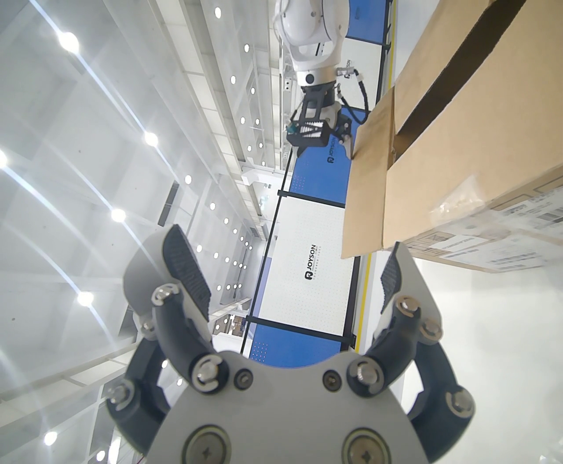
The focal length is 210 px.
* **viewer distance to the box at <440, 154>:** 0.20 m.
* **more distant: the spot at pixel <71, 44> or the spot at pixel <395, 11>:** The spot at pixel <71, 44>.
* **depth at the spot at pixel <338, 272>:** 2.37 m.
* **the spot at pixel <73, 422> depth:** 5.20 m.
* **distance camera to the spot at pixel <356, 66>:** 2.98 m.
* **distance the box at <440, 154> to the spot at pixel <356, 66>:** 3.76 m.
